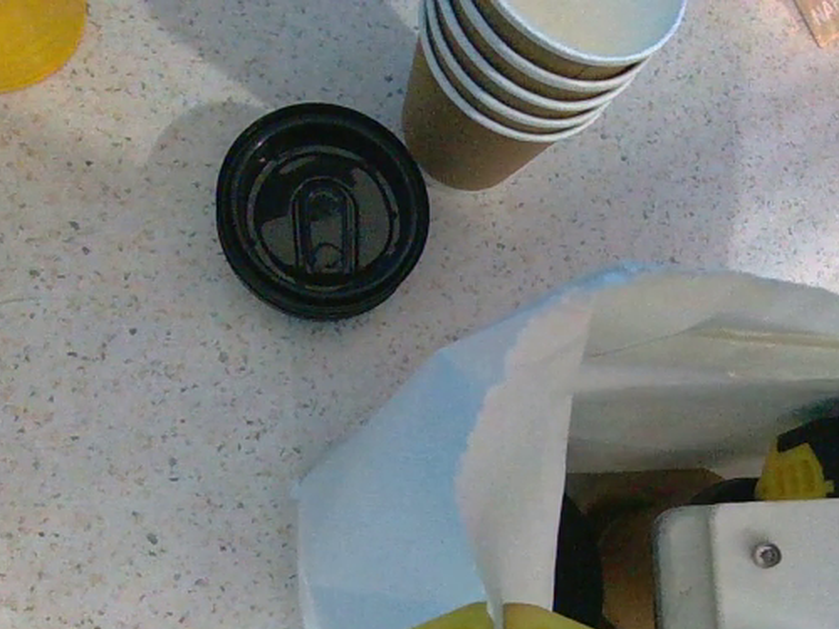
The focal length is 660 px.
- the yellow cup depth from viewpoint: 26.2 cm
- the black lid camera depth: 29.6 cm
- estimated width of the black lid: 9.1 cm
